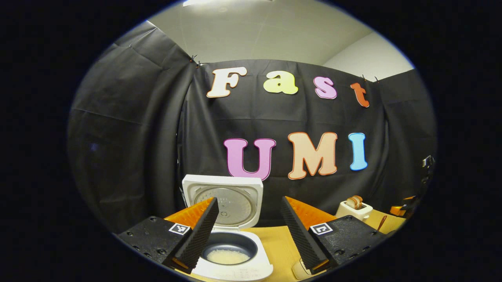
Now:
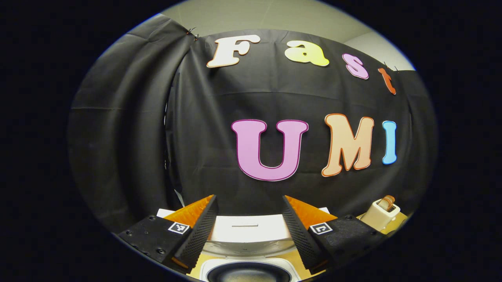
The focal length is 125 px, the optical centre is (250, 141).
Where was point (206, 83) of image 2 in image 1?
[206, 110]
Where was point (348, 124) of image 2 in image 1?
[309, 139]
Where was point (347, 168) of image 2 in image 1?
[312, 173]
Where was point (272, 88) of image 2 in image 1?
[252, 116]
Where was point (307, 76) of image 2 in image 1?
[278, 104]
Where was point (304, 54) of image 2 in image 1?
[278, 84]
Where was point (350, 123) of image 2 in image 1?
[311, 138]
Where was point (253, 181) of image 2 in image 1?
hidden
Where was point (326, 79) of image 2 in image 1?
[294, 105]
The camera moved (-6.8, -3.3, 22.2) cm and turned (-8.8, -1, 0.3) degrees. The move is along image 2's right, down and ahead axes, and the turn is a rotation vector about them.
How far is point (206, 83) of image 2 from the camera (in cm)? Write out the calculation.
Match in image 1: (206, 110)
Lens distortion: too large to triangulate
Depth by eye ≈ 50.2 cm
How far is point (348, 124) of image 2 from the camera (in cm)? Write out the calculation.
Match in image 1: (309, 139)
Lens distortion: too large to triangulate
Depth by eye ≈ 40.8 cm
